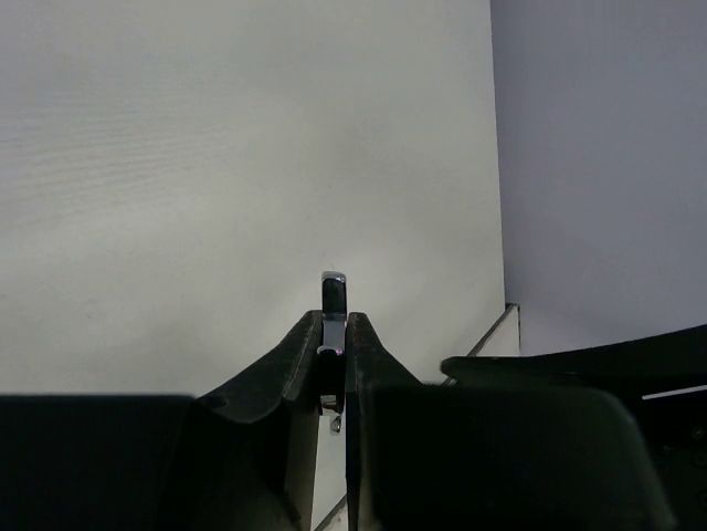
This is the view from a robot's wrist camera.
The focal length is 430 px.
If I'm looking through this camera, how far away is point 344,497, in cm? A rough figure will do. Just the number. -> 41
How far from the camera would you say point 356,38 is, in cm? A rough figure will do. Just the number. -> 37
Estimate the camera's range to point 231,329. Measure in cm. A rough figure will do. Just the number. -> 29
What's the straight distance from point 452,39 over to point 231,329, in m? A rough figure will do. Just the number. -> 0.42
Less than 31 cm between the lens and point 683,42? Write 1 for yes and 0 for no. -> 0
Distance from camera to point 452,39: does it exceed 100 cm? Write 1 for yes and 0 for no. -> 0
